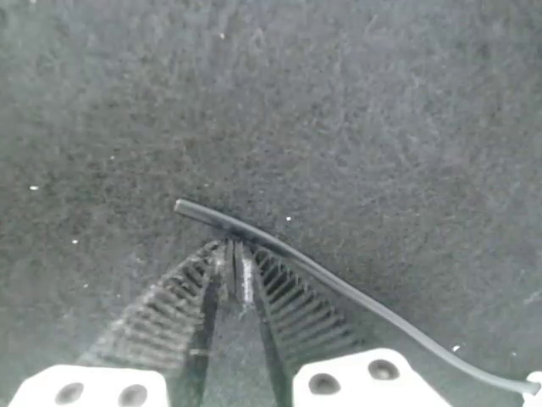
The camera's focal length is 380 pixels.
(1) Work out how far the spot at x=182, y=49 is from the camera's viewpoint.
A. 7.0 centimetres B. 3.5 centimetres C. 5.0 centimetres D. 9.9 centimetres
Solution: D.
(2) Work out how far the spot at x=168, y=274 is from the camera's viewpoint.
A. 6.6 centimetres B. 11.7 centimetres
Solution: B.
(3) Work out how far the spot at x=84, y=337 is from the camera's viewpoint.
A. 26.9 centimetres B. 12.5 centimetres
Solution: B.
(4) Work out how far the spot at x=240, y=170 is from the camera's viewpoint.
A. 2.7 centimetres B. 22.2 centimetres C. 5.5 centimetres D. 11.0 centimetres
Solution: D.
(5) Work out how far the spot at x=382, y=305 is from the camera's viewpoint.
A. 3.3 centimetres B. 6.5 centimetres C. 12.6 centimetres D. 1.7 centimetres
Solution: C.
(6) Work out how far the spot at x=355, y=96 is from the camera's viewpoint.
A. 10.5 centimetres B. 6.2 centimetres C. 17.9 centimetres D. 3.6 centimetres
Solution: A.
